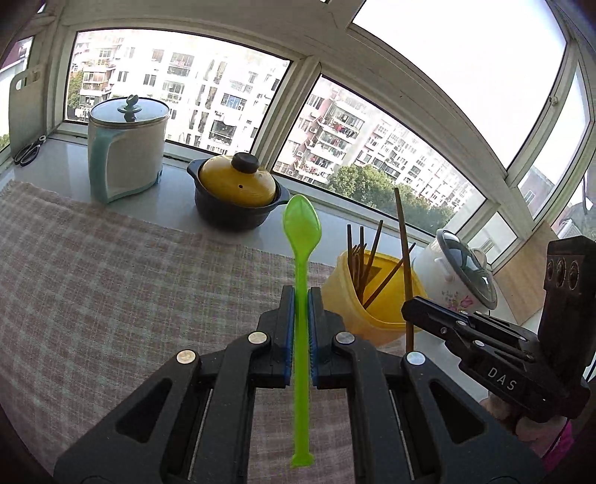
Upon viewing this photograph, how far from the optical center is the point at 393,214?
745mm

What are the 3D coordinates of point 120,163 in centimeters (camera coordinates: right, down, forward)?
(-29.0, -11.6, 27.5)

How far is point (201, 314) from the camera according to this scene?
0.899 feet

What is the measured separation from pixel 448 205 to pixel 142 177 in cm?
95.1

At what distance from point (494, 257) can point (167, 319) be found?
168.9cm

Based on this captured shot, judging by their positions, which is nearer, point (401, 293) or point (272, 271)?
point (401, 293)

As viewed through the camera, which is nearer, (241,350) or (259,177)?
(241,350)

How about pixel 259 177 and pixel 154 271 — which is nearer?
pixel 154 271

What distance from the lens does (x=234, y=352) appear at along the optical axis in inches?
2.69

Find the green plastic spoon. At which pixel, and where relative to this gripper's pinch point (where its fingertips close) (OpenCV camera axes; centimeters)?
[302, 238], offset (0.2, -3.3, 0.3)

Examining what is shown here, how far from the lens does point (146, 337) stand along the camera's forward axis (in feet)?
0.701

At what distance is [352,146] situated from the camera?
559 mm

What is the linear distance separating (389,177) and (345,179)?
14.1cm

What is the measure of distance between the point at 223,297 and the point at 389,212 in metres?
0.619

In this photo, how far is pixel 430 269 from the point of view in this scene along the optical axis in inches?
18.89

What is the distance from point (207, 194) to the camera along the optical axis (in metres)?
0.340

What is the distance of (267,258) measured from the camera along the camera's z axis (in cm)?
40.0

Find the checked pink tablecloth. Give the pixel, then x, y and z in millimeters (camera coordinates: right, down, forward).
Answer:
(112, 283), at (-254, 66, 230)

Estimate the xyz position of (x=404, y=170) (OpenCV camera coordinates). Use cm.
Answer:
(31.8, -19.4, 62.3)
